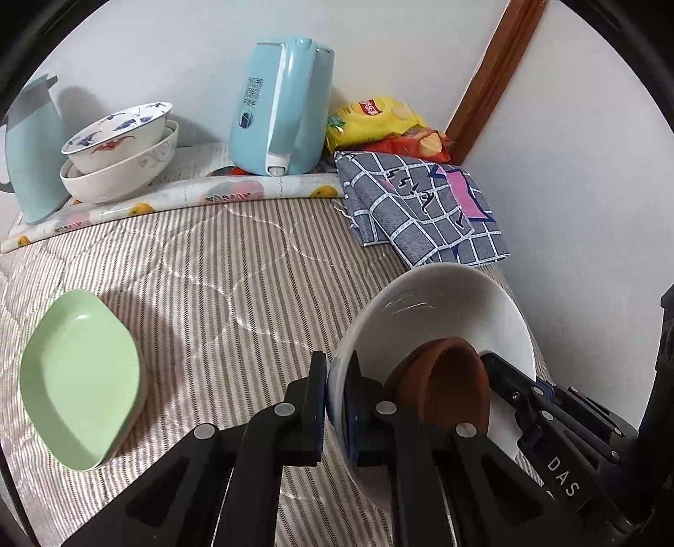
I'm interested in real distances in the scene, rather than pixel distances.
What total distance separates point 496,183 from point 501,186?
0.050ft

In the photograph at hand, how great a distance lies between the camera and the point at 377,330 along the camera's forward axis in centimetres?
12.0

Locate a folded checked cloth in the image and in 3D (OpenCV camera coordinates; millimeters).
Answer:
(426, 206), at (131, -121, 333)

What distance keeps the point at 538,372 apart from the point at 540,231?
27.8 centimetres

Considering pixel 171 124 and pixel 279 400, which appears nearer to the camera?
pixel 279 400

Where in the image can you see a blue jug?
(32, 155)

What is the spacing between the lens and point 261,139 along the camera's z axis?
0.921ft

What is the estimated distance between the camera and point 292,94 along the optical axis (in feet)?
0.659

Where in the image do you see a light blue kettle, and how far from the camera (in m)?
(281,104), 0.207 m

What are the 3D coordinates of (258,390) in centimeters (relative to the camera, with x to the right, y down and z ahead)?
(-6.1, 8.1, 19.7)

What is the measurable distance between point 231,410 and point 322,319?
11.9 cm

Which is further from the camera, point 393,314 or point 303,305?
point 303,305

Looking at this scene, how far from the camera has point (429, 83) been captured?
0.382 m

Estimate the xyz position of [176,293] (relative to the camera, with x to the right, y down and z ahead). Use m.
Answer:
(-0.153, 0.000, 0.220)

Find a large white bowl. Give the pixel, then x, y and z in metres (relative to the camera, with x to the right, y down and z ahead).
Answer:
(434, 307), at (0.054, 0.008, 0.131)

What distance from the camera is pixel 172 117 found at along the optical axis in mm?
302

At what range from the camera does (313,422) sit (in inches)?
2.90

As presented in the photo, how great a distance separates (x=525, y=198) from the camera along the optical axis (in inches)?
15.65

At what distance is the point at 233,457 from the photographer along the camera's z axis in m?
0.063

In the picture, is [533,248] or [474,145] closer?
[533,248]

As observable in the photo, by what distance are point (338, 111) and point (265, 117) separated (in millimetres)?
173
